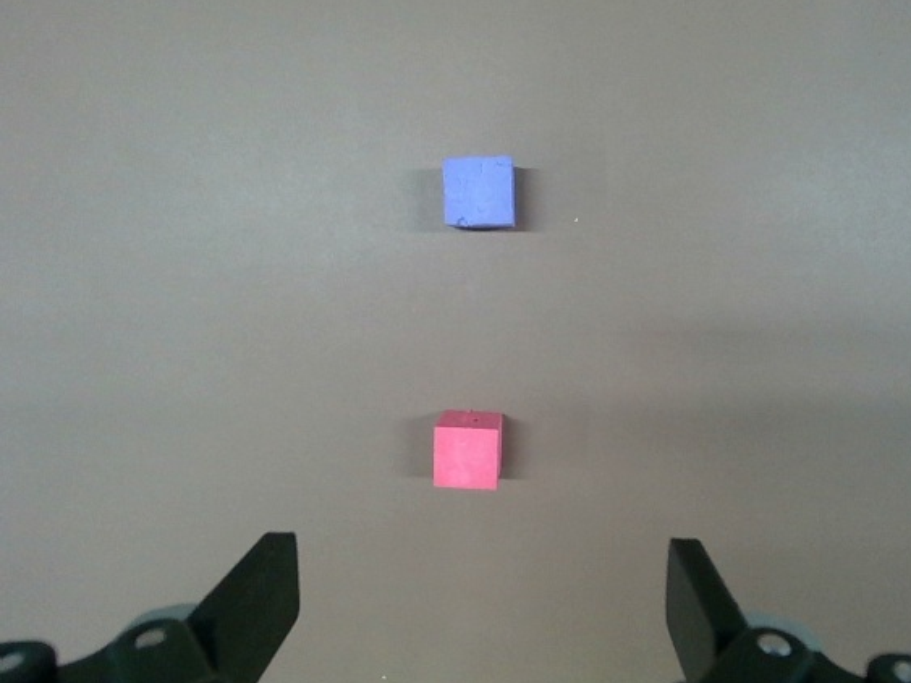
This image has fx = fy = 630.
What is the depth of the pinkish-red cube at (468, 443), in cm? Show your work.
True size: about 7.3 cm
Edges: (468, 411), (468, 487)
Apparent size = 487 - 411 = 76 px
Distance from the camera = focal length * true size / apparent size = 630 * 7.3 / 76 = 60.5 cm
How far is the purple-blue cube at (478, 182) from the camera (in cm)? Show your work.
True size: about 6.1 cm
Edges: (478, 158), (480, 227)
Apparent size = sqrt((480 - 478)^2 + (227 - 158)^2) = 69 px
Distance from the camera = focal length * true size / apparent size = 630 * 6.1 / 69 = 55.7 cm
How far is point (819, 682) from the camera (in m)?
0.101
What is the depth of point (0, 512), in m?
0.668
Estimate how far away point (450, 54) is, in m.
0.594
